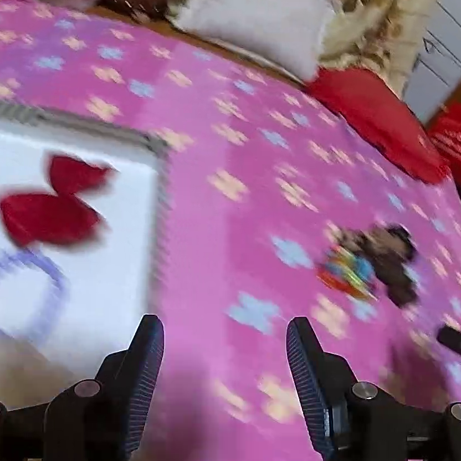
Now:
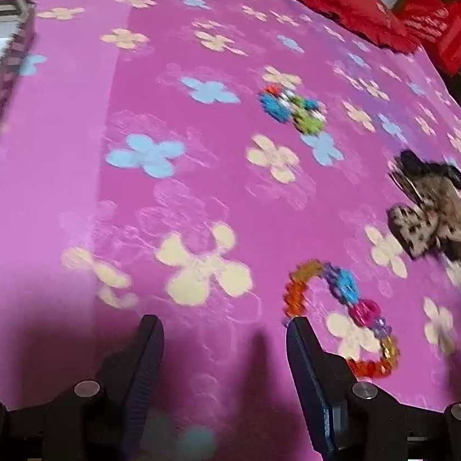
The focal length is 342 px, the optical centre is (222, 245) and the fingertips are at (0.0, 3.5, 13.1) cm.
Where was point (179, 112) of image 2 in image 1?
[271, 272]
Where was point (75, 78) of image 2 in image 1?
[199, 229]
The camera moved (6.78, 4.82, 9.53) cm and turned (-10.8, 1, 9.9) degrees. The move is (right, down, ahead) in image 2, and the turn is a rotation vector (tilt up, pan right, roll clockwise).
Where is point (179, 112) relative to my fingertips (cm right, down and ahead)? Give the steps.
In image 1: (271, 272)
Lens distortion: too large to triangulate
Depth by eye: about 21.3 cm
Right of the camera: about -2.9 cm
Down from the camera: about -8.8 cm
Offset = (right, down, depth) - fingertips = (-2.9, -8.8, 21.3) - (0.0, 3.5, 13.1) = (-2.9, -12.3, 8.2) cm
Would closing now pinch that exact spot? no
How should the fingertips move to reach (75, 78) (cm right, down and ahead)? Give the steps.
In image 1: (199, 229)
Lens distortion: too large to triangulate
Depth by eye: about 19.9 cm
Right of the camera: about -10.1 cm
Down from the camera: about -11.5 cm
Offset = (right, down, depth) - fingertips = (-10.1, -11.5, 19.9) - (0.0, 3.5, 13.1) = (-10.1, -15.0, 6.8) cm
Would closing now pinch that exact spot? no
